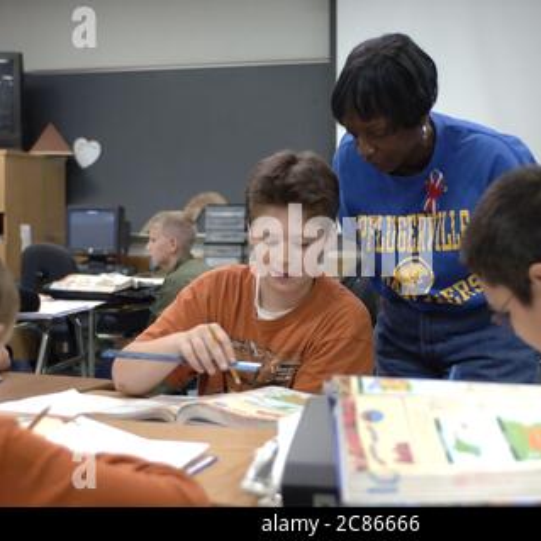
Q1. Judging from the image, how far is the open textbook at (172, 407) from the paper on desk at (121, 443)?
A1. The paper on desk at (121, 443) lies at a distance from the open textbook at (172, 407) of about 24.3 centimeters.

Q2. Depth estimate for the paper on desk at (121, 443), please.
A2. In camera coordinates, the paper on desk at (121, 443) has a depth of 180.0 centimeters.

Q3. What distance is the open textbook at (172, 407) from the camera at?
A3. The estimated depth of the open textbook at (172, 407) from the camera is 203.8 centimeters.

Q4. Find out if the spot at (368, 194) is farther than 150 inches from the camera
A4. No

